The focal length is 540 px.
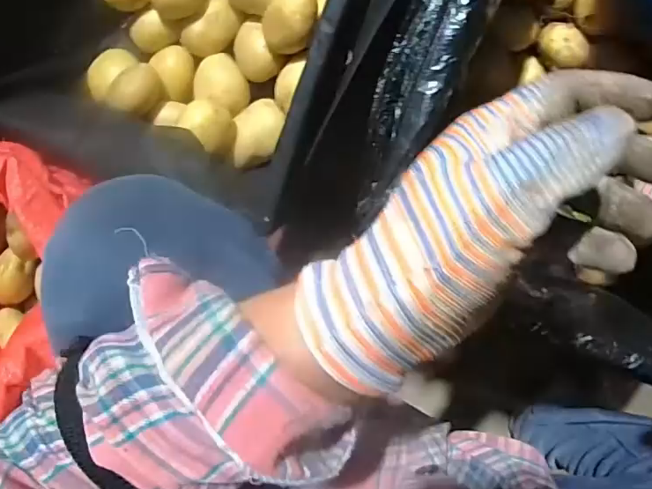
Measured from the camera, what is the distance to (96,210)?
262 mm

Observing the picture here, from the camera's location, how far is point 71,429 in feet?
0.725

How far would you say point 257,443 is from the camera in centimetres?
18.2

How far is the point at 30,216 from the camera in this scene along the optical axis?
0.354 metres

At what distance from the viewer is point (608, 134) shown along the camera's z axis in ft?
0.496

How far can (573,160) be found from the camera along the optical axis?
0.495 ft

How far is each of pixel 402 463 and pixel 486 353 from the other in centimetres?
36.6

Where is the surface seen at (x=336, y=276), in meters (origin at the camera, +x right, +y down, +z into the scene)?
(0.003, 0.011, 0.185)

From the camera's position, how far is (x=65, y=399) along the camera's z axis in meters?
0.227

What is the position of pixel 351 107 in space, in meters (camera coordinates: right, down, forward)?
(0.019, -0.108, 0.423)

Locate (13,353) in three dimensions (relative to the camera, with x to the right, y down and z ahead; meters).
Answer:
(-0.241, 0.082, 0.358)

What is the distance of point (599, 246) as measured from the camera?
19.7 cm

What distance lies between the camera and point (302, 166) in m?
0.427
